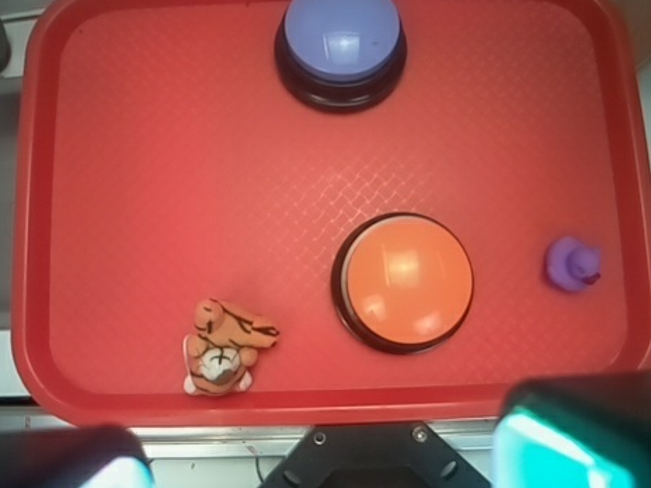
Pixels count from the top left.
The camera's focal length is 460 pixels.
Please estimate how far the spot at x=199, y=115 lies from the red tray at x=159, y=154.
About 1.5 inches.
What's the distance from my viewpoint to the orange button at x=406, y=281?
About 10.4 inches.
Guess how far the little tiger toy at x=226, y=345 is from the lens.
About 10.8 inches.
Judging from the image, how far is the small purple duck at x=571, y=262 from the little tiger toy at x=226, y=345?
About 8.8 inches.
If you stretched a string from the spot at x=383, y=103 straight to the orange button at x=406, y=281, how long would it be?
About 5.0 inches.
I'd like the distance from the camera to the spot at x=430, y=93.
About 12.5 inches.
